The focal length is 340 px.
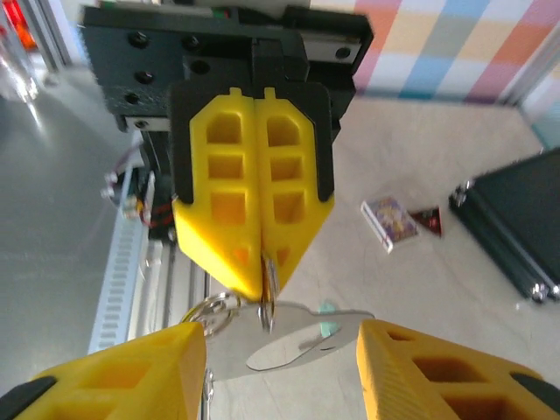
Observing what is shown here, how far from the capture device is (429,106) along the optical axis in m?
0.765

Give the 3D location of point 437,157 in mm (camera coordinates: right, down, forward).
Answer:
(318, -106, 671)

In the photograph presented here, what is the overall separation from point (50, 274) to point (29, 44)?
529 mm

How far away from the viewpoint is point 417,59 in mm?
744

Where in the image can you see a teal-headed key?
(326, 331)

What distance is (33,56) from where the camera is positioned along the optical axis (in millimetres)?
673

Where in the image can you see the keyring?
(269, 306)

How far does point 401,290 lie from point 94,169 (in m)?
0.504

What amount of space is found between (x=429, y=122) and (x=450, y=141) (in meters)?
0.060

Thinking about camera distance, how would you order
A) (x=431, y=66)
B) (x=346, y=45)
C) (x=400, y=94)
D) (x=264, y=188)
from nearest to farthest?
(x=264, y=188) → (x=346, y=45) → (x=431, y=66) → (x=400, y=94)

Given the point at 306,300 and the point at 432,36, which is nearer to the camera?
the point at 306,300

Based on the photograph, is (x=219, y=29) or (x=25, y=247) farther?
(x=25, y=247)

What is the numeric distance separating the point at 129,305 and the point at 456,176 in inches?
23.54

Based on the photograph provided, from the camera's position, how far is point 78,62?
67.8 centimetres

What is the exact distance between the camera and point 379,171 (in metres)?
0.624

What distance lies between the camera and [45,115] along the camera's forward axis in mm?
591

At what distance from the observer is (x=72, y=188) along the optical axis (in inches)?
20.32

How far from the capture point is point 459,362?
7.0 centimetres

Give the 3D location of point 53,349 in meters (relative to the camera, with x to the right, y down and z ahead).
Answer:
(-0.256, 0.159, 0.392)
